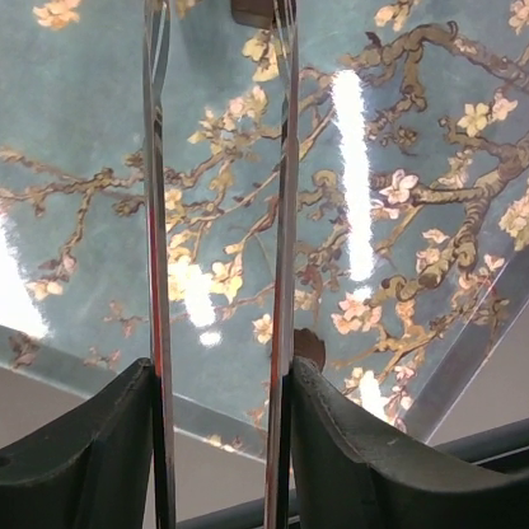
**In a straight line, how far is the blossom-patterned tray seen at (458, 136) from the fingertips? (in centimetres) Leave out the unit.**
17.5

